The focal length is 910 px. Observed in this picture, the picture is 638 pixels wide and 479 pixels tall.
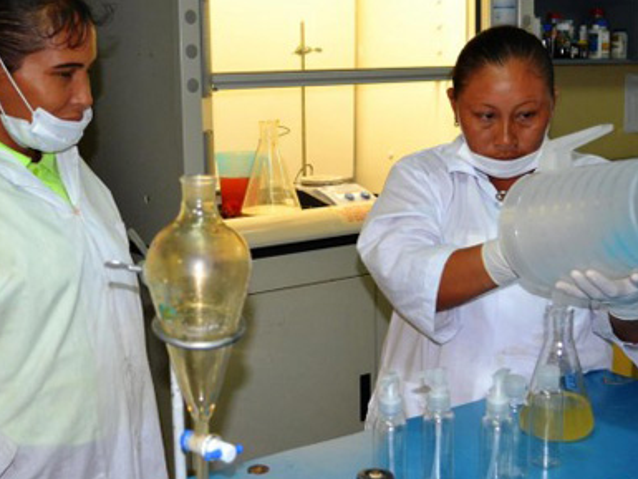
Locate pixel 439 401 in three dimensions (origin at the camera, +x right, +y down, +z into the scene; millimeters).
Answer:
(157, 211, 1191)

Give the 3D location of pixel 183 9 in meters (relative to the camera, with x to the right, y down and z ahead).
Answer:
(-0.32, -0.54, 2.10)

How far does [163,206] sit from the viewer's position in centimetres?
228

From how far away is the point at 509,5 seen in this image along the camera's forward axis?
107 inches

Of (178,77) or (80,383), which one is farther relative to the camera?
(178,77)

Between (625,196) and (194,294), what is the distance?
0.67 metres

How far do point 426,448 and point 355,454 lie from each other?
119 millimetres

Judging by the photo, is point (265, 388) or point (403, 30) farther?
point (403, 30)

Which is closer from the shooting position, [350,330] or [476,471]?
[476,471]

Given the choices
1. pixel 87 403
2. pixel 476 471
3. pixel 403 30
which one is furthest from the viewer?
pixel 403 30

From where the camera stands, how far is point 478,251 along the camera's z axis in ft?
4.89

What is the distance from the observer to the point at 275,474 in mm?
1250

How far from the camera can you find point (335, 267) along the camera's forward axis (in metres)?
2.58

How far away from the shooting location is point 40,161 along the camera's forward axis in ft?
5.18

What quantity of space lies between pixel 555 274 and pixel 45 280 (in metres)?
0.80

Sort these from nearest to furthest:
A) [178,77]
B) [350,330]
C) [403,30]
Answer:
[178,77], [350,330], [403,30]

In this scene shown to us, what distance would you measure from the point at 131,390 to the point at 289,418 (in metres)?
1.02

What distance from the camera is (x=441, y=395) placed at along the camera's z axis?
1192mm

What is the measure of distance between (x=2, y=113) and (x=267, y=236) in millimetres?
1027

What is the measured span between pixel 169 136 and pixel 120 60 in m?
0.31

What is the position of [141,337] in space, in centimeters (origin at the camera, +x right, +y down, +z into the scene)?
(-32, 17, 162)

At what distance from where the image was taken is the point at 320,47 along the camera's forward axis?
10.9 feet

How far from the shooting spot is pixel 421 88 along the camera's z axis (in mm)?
3100
